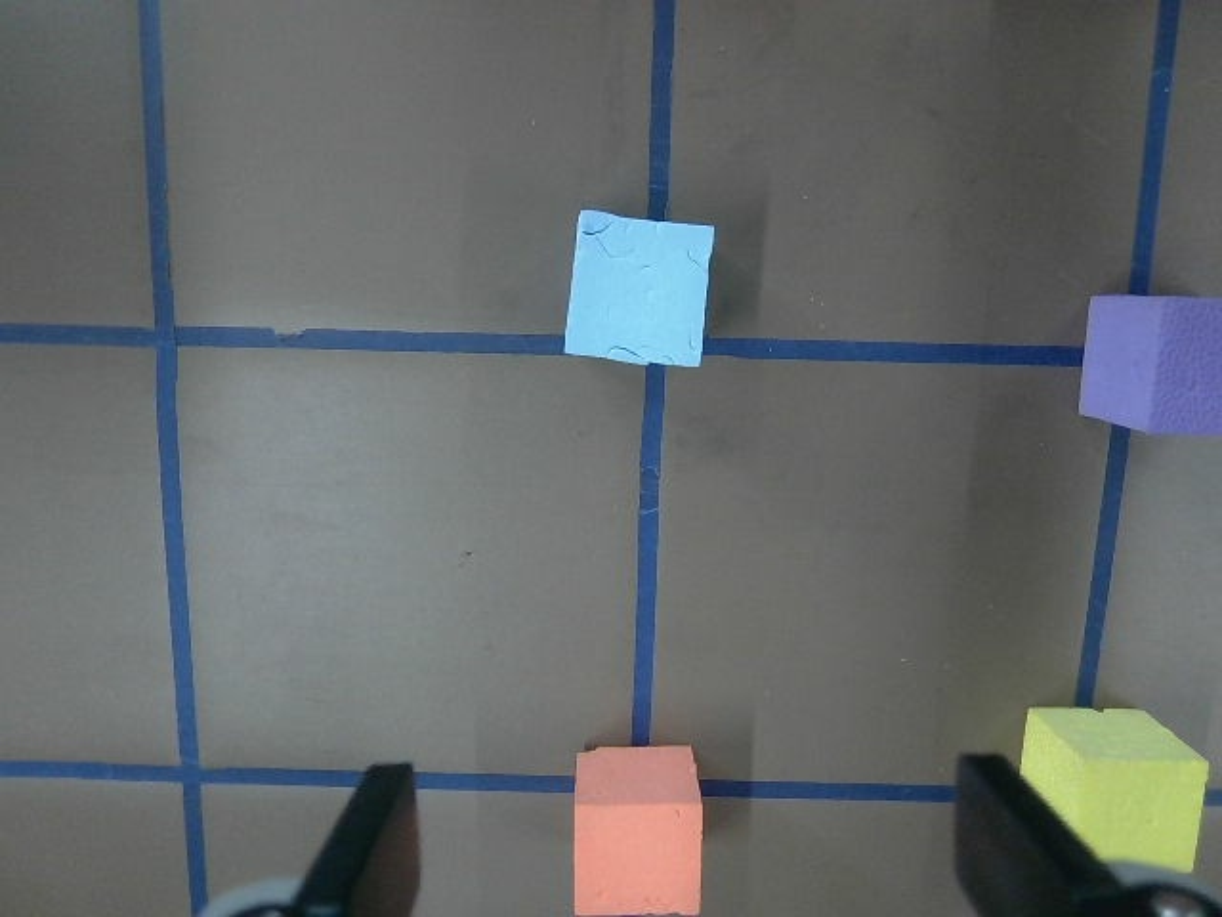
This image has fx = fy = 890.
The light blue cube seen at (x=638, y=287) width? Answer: 5.8 cm
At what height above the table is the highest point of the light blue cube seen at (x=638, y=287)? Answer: 6.0 cm
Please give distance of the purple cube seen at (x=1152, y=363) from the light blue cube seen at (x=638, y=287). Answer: 22.5 cm
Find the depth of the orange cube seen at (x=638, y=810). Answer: 42.2 cm
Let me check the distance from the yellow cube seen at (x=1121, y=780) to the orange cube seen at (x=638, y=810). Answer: 22.7 cm
